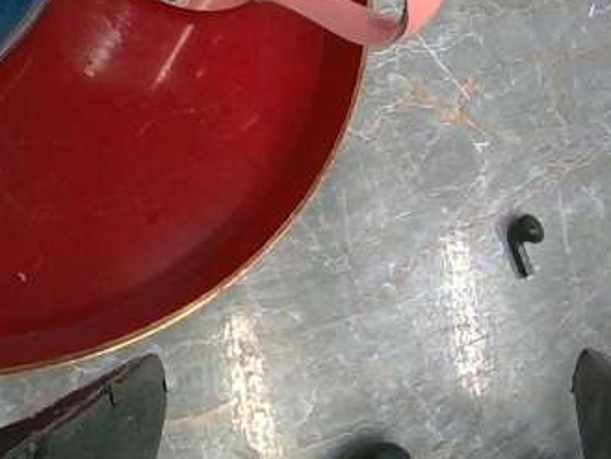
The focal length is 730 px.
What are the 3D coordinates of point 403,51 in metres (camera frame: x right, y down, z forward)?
(0.046, -0.083, 0.341)

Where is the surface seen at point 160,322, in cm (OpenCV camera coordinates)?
(-5.0, 3.3, 26.0)

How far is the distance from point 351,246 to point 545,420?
14.0 centimetres

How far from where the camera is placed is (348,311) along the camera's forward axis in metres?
0.319

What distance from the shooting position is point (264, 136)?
1.000ft

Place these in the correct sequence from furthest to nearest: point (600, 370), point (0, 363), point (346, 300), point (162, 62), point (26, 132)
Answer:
1. point (346, 300)
2. point (162, 62)
3. point (26, 132)
4. point (0, 363)
5. point (600, 370)

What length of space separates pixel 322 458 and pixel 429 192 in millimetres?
131

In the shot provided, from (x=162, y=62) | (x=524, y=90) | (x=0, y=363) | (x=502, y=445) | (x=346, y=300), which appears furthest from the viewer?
(x=524, y=90)

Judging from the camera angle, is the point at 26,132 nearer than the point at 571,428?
Yes

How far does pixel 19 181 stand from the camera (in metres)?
0.268

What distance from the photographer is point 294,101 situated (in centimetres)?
31.0

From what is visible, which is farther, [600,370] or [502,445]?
[502,445]

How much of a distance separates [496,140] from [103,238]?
0.195 metres

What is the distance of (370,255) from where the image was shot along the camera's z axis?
32.6 cm

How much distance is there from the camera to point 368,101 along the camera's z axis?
1.088 feet

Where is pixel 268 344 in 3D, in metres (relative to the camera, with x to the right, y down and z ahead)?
(-0.015, 0.048, 0.303)

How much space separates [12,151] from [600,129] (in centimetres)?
29.1

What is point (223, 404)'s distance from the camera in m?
0.294

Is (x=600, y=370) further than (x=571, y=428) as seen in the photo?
No

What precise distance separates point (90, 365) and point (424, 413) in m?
0.149

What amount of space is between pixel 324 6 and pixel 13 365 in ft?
0.527

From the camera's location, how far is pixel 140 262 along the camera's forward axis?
28.1 centimetres

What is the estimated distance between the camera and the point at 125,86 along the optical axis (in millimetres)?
286
